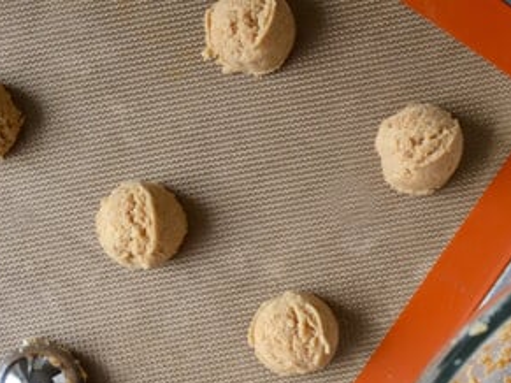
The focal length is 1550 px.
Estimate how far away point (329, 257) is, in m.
0.734
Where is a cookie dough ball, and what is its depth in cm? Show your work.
Pixel: (418, 148)
Edges: (401, 192), (436, 106)
Apparent span = sqrt((436 - 401)^2 + (192 - 106)^2) = 93 px
True span ≈ 4.2 cm
Depth = focal length * true span / apparent span = 1550 * 4.2 / 93 = 70.0 cm
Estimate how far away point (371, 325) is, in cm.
73.3
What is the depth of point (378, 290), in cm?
73.3
